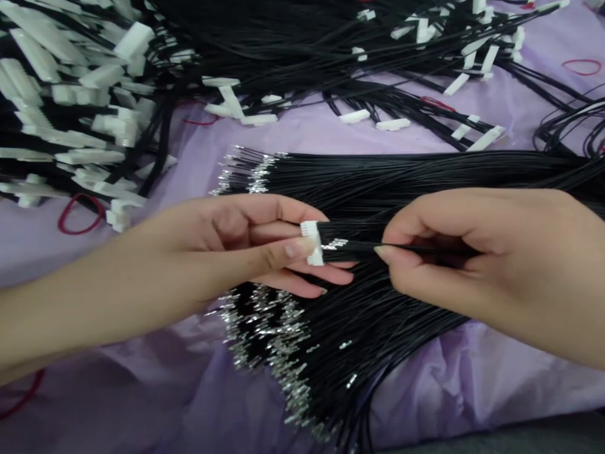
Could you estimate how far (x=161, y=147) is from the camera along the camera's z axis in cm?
21.3

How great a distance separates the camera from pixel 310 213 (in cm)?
13.4

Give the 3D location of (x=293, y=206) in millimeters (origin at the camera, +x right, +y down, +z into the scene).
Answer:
(-4, -15, 134)

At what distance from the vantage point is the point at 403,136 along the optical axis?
20.2cm

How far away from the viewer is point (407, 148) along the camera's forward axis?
0.631 feet

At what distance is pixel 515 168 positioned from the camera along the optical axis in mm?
147

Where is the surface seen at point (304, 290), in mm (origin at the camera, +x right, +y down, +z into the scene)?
(2, 44, 134)

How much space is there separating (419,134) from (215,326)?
0.820ft

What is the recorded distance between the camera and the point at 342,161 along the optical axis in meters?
0.188

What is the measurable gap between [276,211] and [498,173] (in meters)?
0.163

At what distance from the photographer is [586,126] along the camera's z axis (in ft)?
0.480

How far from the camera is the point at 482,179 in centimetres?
15.7

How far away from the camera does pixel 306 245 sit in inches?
4.94

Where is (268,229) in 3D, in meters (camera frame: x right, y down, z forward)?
(-0.017, 0.001, 0.135)
